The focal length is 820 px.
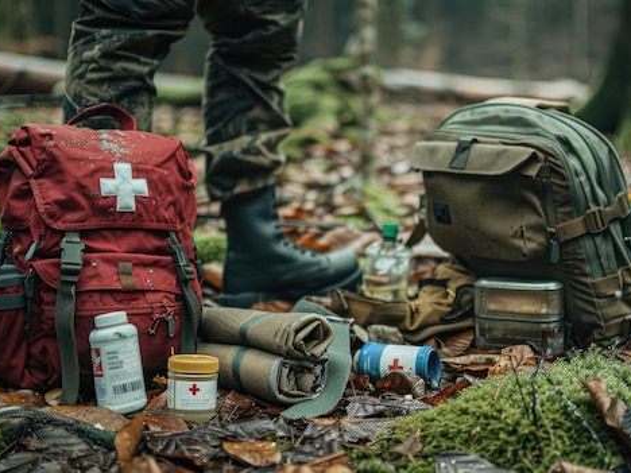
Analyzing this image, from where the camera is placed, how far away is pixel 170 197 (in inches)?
105

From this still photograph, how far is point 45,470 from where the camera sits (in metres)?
1.95

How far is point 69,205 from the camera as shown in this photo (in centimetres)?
246

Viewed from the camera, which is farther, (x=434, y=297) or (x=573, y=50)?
(x=573, y=50)

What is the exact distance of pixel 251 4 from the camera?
331cm

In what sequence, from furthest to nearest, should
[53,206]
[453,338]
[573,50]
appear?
[573,50]
[453,338]
[53,206]

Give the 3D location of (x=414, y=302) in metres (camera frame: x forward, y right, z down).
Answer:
(3.32, 0.40, 0.27)

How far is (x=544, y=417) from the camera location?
2047 mm

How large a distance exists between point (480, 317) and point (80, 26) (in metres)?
1.81

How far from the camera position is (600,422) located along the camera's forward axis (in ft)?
6.70

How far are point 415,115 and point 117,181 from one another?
8167 mm

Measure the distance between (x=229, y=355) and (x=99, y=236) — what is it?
0.55m

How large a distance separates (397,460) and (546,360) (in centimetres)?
99

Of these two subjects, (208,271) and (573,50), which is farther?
(573,50)

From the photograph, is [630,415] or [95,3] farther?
[95,3]

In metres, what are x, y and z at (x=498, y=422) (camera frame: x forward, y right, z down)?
(2.06, 0.46, 0.47)

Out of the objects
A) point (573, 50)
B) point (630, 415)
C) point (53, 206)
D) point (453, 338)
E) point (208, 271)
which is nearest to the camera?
point (630, 415)

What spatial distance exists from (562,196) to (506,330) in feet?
1.83

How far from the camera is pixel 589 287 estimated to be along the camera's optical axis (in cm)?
296

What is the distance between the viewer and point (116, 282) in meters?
2.45

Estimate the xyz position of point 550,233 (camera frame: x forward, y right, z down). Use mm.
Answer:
(2958, 857, -10)

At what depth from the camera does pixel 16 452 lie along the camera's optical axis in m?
2.05

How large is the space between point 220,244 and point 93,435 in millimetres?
2219
